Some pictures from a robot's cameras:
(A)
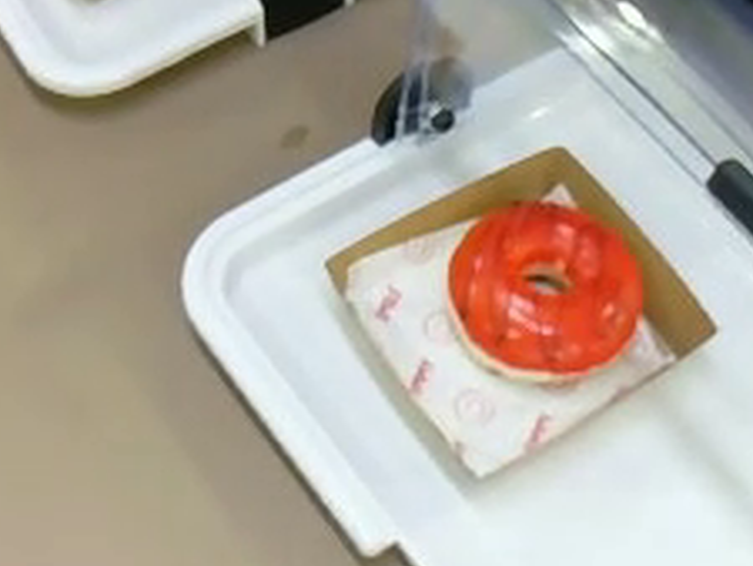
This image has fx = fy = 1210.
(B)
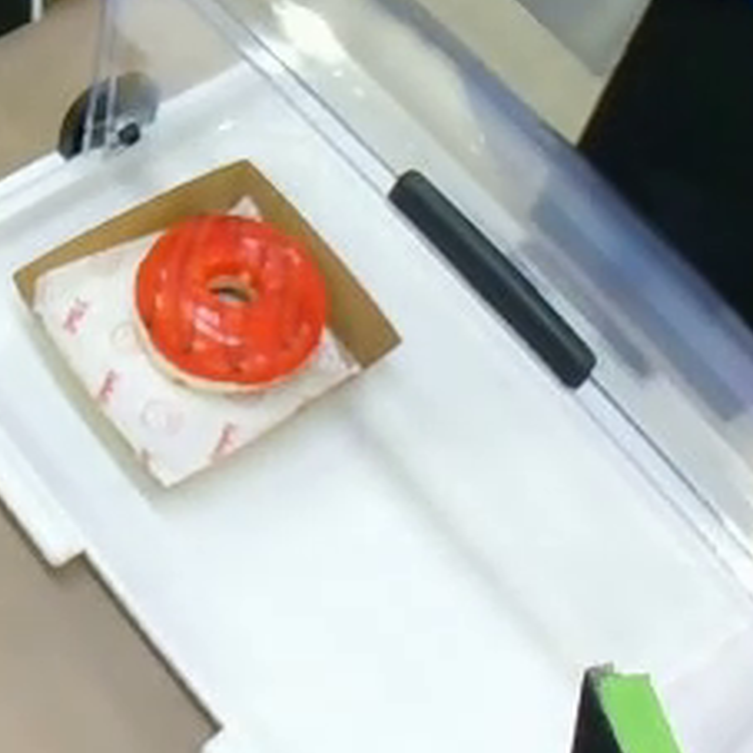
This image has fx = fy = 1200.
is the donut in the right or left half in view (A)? right
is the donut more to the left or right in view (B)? left
